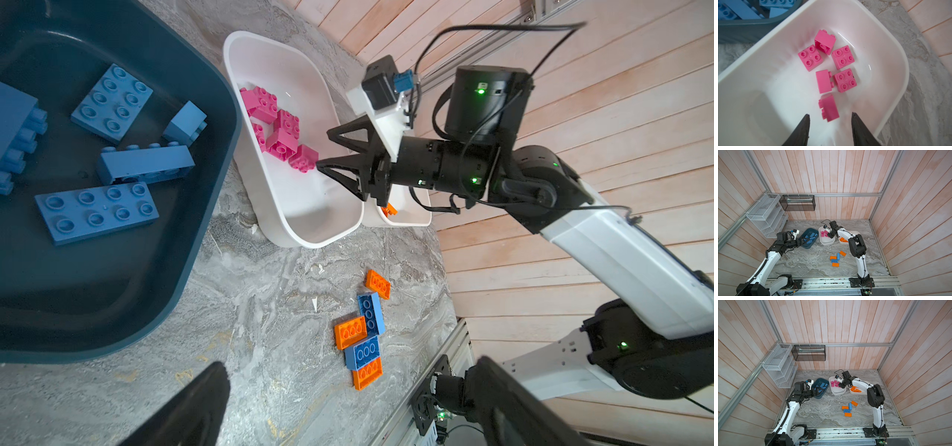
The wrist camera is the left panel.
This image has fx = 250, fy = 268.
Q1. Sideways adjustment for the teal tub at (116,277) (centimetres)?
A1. Centering the tool tip on the teal tub at (116,277) calls for a sideways translation of 18.9 centimetres left.

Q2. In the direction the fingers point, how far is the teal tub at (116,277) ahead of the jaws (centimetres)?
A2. The forward offset of the teal tub at (116,277) from the gripper's fingertips along the tool axis is 10.8 centimetres.

